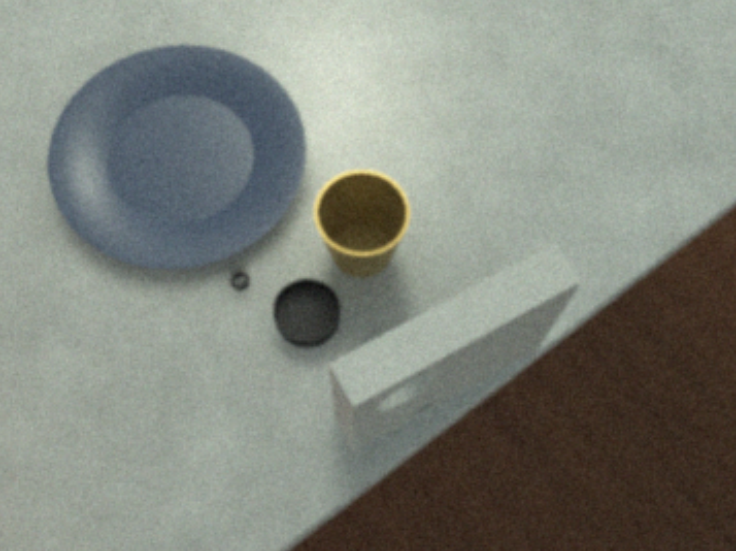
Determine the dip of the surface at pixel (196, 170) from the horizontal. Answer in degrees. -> 0 deg
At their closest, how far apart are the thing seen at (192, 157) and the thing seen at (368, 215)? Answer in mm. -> 44 mm
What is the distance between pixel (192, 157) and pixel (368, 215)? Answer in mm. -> 180 mm
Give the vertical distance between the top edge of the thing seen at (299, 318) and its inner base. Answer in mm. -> 14 mm
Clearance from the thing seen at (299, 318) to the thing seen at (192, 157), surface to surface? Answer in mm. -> 53 mm
